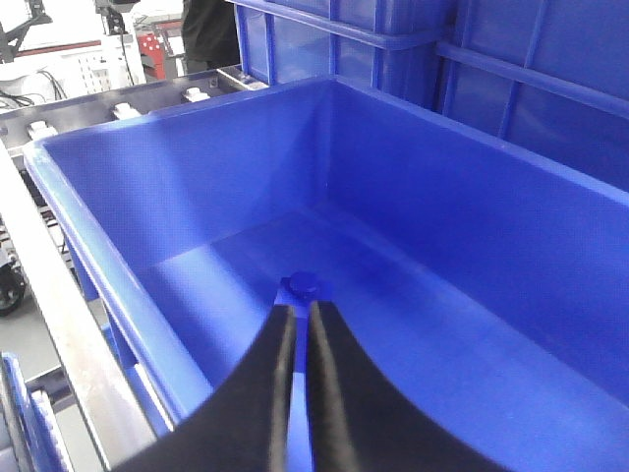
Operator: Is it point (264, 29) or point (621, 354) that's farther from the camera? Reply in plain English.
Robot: Point (264, 29) is more distant.
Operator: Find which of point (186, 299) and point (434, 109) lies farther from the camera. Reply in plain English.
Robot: Point (434, 109) sits farther back.
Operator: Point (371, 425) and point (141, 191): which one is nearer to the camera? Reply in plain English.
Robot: That would be point (371, 425).
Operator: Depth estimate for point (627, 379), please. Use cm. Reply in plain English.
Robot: Roughly 39.8 centimeters from the viewpoint.
